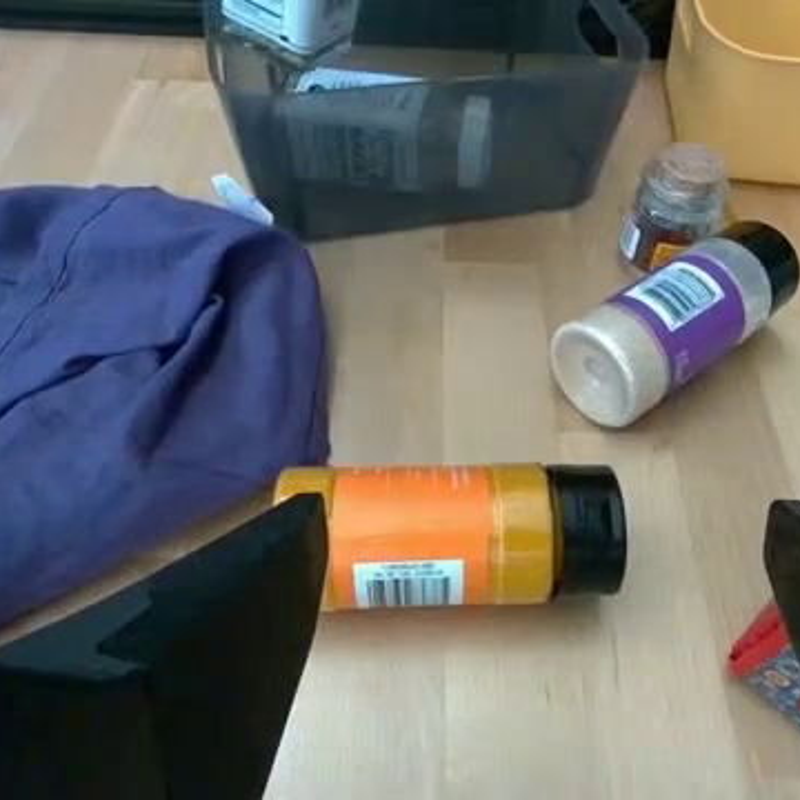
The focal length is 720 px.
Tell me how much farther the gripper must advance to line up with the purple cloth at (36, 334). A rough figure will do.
around 19 cm
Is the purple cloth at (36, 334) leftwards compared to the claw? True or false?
true
